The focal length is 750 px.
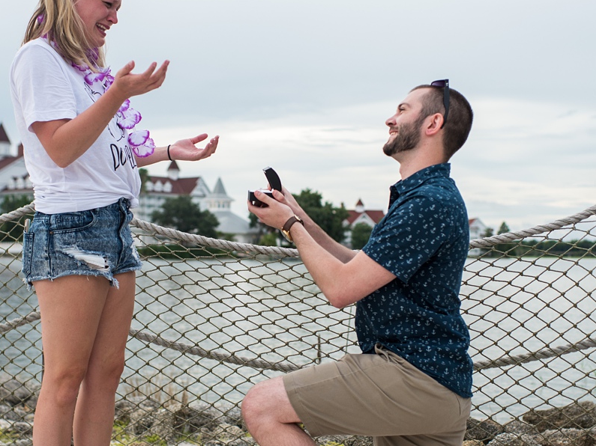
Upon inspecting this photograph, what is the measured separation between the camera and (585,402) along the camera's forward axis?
4.59 m

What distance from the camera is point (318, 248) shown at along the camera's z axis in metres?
2.08

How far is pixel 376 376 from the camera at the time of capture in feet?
6.84

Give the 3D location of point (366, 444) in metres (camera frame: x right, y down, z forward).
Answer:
(0.35, 1.13, 3.82)

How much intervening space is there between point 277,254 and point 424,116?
812 millimetres

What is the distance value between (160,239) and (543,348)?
149cm

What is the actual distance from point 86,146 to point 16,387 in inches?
178

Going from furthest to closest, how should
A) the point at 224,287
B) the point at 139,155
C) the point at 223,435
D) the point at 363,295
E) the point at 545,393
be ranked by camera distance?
the point at 545,393, the point at 223,435, the point at 224,287, the point at 139,155, the point at 363,295

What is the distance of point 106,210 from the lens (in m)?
2.25

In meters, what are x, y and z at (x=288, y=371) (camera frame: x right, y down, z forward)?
(-0.04, 0.61, 3.08)

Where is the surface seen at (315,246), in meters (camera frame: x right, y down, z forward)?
(0.05, 0.07, 2.08)

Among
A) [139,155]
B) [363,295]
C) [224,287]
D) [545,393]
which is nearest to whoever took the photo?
[363,295]

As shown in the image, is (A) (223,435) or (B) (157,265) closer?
(B) (157,265)

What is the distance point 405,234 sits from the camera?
2.01m

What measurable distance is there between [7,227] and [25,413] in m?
1.42

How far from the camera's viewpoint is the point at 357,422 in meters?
2.08

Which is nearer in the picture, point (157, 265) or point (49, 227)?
point (49, 227)

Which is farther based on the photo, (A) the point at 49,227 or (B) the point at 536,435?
(B) the point at 536,435

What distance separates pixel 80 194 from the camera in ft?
7.12

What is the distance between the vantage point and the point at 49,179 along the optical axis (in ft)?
7.12

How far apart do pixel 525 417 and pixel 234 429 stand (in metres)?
1.96

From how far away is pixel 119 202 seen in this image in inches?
90.3

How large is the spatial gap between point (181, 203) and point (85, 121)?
69.0 m
